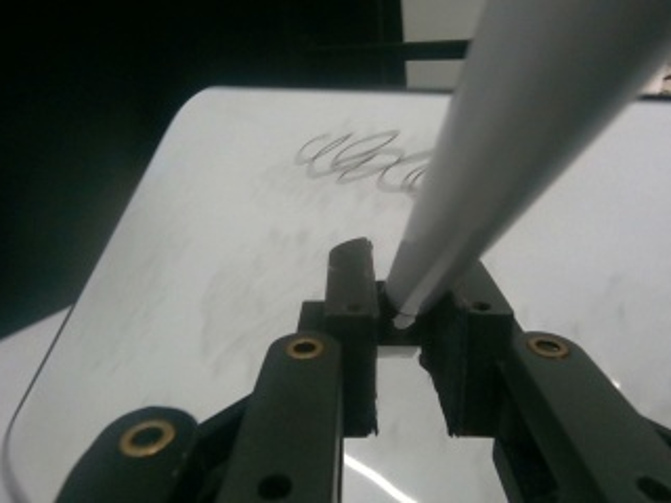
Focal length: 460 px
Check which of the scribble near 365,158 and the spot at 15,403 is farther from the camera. spot at 15,403
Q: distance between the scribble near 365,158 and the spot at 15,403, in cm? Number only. 38.2
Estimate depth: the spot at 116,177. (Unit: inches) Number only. 29.1
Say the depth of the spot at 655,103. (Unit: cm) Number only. 16.7
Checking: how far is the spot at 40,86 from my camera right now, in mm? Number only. 624
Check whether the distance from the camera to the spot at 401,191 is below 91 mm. No.
